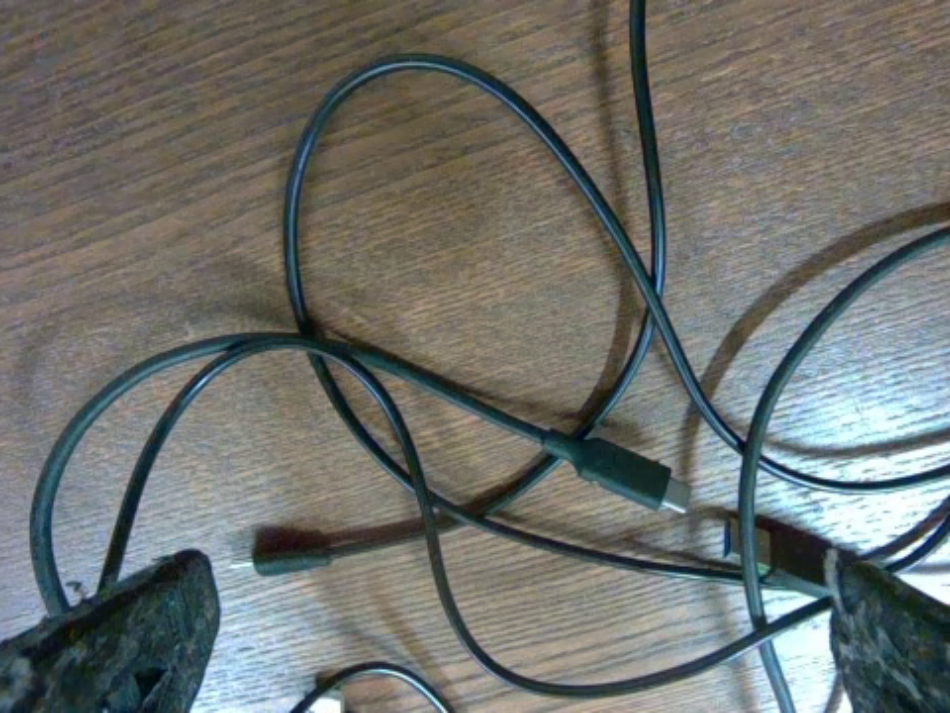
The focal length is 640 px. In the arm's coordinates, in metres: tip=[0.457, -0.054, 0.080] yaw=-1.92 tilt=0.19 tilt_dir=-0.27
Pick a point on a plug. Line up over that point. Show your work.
Plug: pixel (626, 476)
Going straight down, the gripper lands at: (537, 403)
Gap right in the image: about 0.025 m
Gap up in the image: about -0.018 m
Image right, in the arm's axes = (cos(yaw), sin(yaw)) = (cos(-1.92), sin(-1.92)) = (-0.342, -0.940)
Image up, in the arm's axes = (-sin(yaw), cos(yaw)) = (0.940, -0.342)
Move = gap right * image right + gap up * image up = 0.025 * (-0.342, -0.940) + (-0.018) * (0.940, -0.342) = (-0.025, -0.017) m
Target = tip + move = (0.457, -0.054) + (-0.025, -0.017) = (0.432, -0.071) m
Length of the move = sqrt((-0.025)^2 + (-0.017)^2) = 0.030 m
Lined up to begin with (within 0.02 m)? 0.030 >= 0.02, so no
